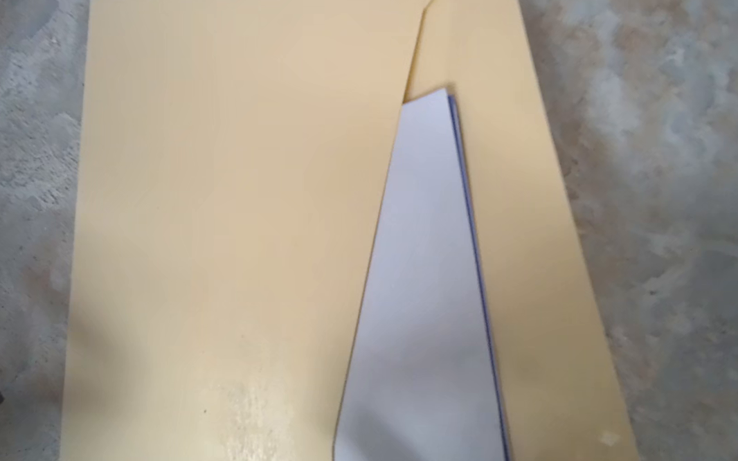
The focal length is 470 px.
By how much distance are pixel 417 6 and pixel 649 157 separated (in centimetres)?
6.5

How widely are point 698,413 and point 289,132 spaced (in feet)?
0.380

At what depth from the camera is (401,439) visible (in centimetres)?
11.3

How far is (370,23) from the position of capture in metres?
0.121

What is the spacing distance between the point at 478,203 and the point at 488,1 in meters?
0.046

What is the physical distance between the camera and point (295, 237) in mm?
126

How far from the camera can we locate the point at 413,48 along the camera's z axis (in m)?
0.117

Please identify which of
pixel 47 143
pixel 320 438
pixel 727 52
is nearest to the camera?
pixel 727 52

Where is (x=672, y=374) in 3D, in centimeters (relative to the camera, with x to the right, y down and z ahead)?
(6.7, 3.0, 9.9)

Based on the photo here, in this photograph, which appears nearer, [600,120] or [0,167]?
[600,120]

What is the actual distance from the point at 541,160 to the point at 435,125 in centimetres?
2.7

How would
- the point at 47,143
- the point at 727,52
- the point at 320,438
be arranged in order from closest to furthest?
the point at 727,52 < the point at 320,438 < the point at 47,143

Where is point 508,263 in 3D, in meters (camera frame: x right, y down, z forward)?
(0.033, 0.008, 0.107)

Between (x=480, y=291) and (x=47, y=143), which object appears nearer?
(x=480, y=291)

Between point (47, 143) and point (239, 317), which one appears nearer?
point (239, 317)

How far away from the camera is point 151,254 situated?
0.140 m

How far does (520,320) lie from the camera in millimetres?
105

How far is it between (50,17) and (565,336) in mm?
176

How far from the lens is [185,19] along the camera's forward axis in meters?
0.138

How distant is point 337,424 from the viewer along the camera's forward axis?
0.120 meters

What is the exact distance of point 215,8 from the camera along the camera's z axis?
0.442ft

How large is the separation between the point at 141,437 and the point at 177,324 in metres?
0.034

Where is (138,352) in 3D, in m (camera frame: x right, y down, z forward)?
(-0.068, 0.034, 0.141)
